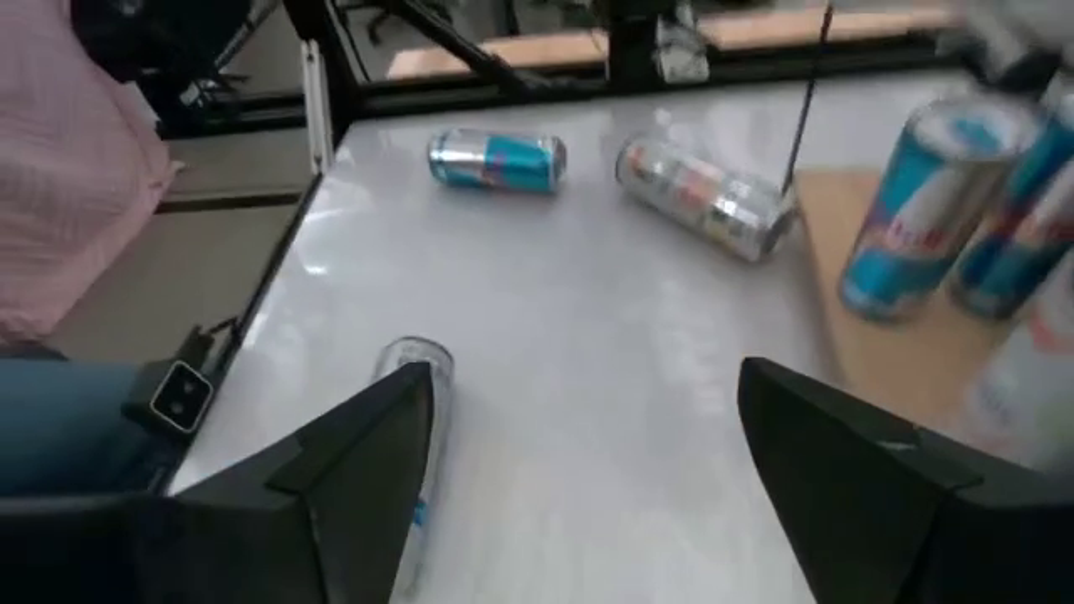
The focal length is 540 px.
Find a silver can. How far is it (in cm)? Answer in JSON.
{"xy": [722, 202], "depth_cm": 43.7}
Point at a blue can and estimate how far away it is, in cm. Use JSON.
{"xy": [1012, 257], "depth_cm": 30.7}
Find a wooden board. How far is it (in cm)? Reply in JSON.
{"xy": [912, 361], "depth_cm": 33.0}
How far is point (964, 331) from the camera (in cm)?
33.7
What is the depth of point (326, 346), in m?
0.463
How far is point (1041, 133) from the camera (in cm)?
27.2
